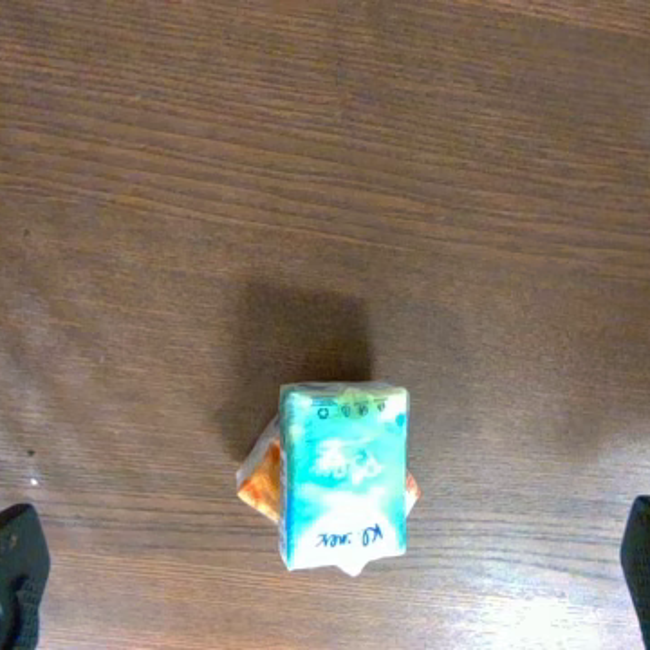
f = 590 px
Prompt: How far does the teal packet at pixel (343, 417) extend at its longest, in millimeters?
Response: 80 mm

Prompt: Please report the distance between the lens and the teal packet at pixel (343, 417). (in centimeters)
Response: 24 cm

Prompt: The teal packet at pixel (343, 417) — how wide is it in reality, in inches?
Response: 2 in

